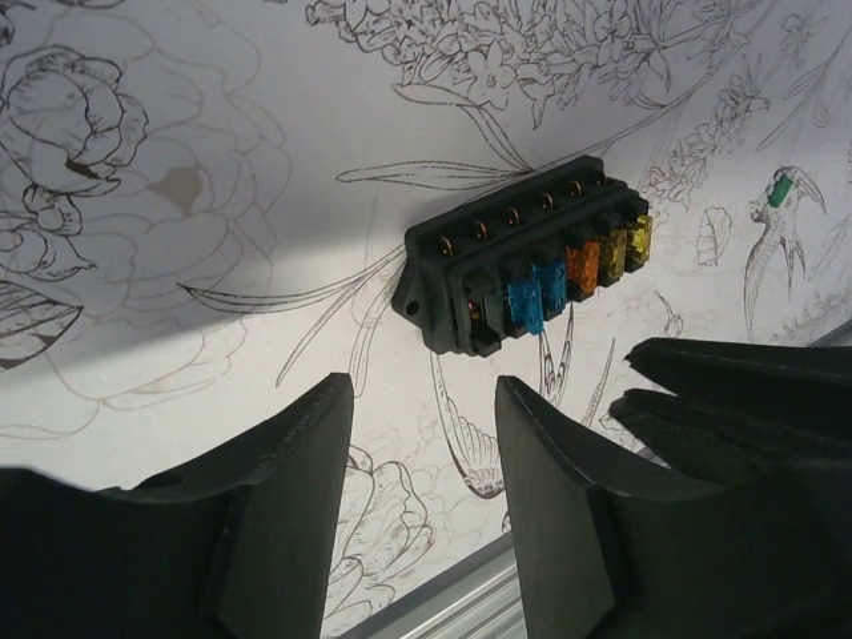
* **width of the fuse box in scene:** 5.1 cm
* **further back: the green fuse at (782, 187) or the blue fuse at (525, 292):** the green fuse
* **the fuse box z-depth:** 17.7 cm
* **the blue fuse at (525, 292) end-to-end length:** 1.9 cm
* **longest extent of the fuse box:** 10.4 cm
